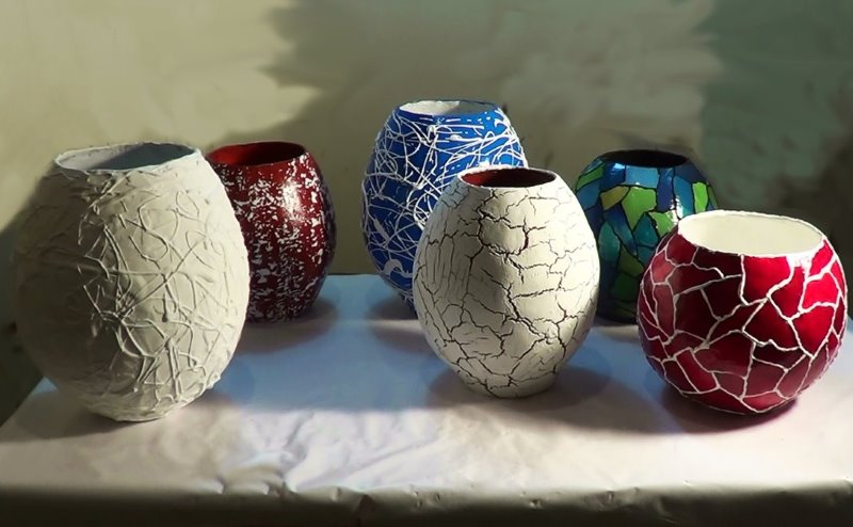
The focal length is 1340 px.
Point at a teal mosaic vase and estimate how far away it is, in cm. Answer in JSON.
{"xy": [637, 216], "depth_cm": 130.0}
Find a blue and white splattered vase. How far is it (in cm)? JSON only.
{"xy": [425, 173], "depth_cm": 128.0}
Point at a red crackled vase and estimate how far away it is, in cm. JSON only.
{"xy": [742, 308], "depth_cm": 110.2}
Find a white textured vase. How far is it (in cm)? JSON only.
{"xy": [131, 277], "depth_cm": 108.8}
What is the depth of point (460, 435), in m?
1.139
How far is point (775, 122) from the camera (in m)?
1.535
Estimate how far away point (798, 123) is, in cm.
153.6
